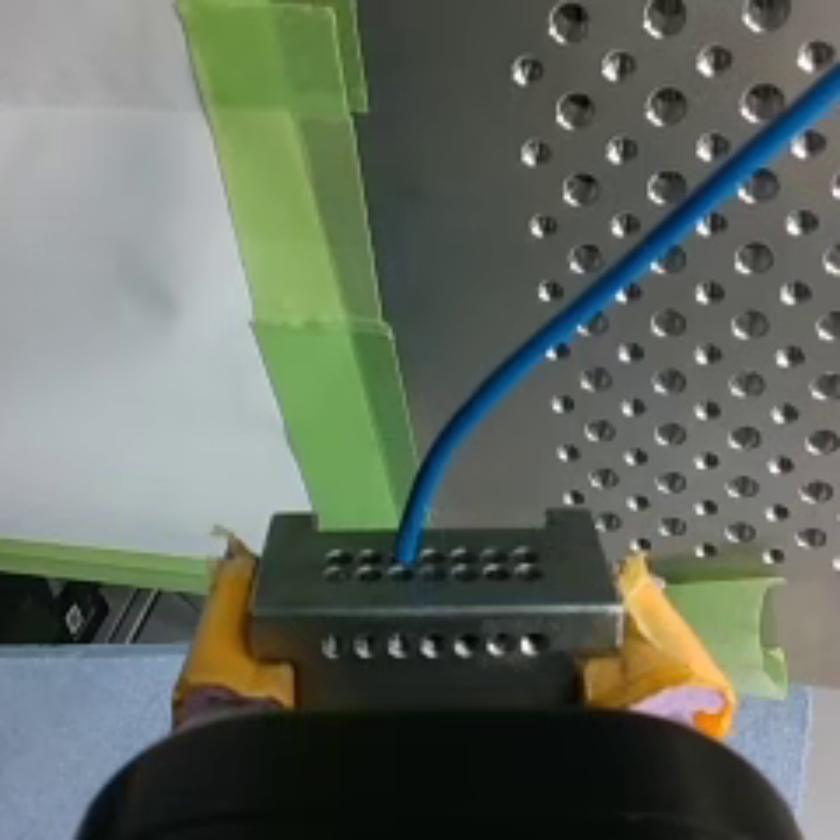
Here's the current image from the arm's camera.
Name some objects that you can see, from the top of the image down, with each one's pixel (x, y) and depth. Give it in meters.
green tape: [271, 57], 0.252 m
green tape: [299, 215], 0.283 m
green tape: [337, 393], 0.329 m
green tape: [729, 617], 0.337 m

